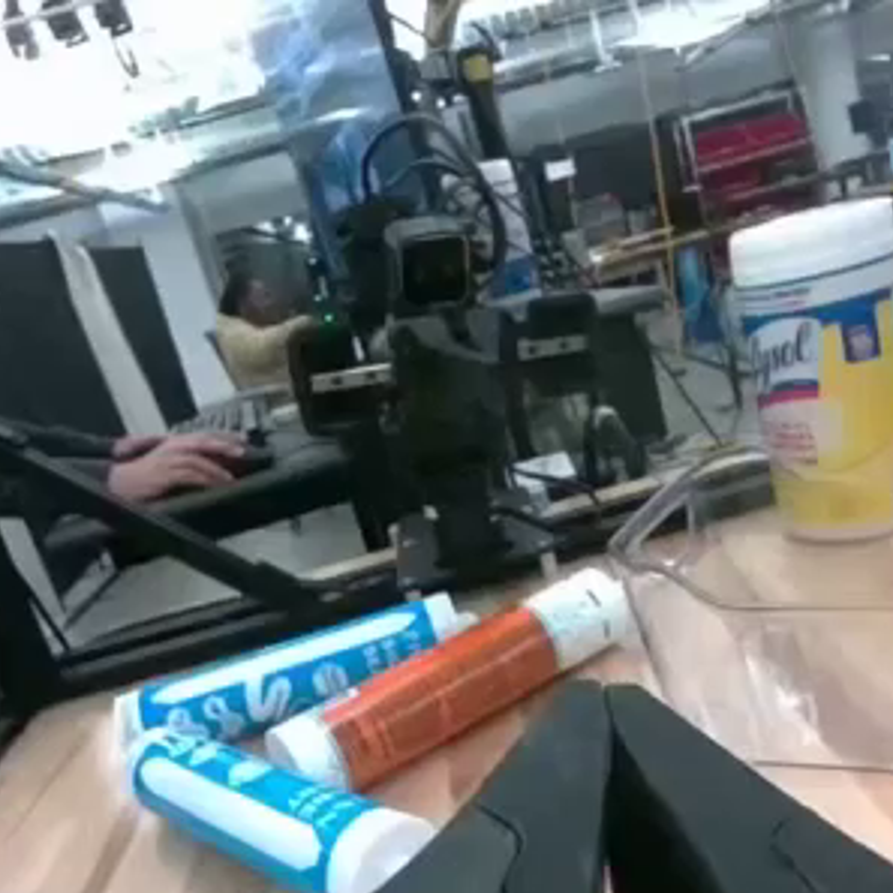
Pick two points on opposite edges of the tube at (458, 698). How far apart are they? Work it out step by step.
Actual size: about 4.8 cm
Edges: (433, 649), (473, 727)
Size in pixels = sqrt((473 - 433)^2 + (727 - 649)^2) = 88 px
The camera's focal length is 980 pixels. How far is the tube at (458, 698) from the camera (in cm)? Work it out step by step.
Distance = focal length * actual size / size in pixels = 980 * 4.8 / 88 = 53.5 cm
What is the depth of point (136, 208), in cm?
481.6
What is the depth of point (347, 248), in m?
0.64
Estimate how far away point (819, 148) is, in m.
4.47
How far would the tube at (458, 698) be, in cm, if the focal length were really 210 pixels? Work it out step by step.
Distance = focal length * actual size / size in pixels = 210 * 4.8 / 88 = 11.5 cm
